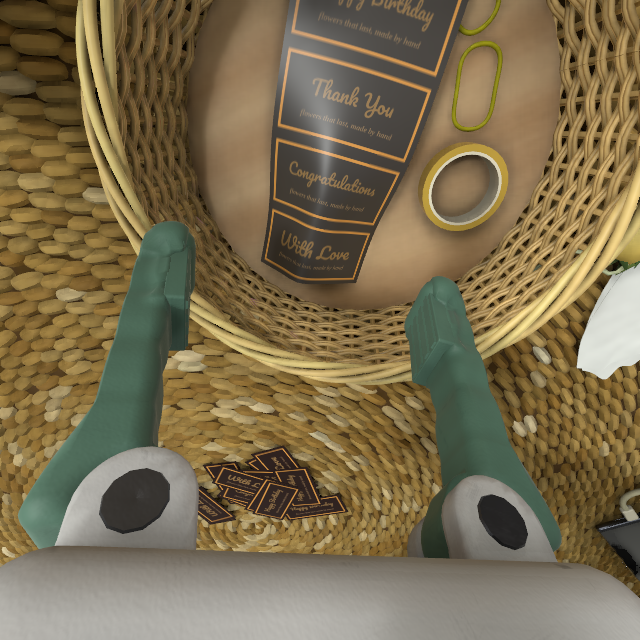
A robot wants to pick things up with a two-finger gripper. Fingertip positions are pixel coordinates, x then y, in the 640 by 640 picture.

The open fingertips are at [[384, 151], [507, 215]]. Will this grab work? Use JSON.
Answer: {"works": false, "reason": "blocked"}

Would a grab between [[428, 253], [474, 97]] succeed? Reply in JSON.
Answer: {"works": true}

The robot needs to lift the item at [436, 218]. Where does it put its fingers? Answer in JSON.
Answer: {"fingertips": [[419, 235], [506, 127]]}

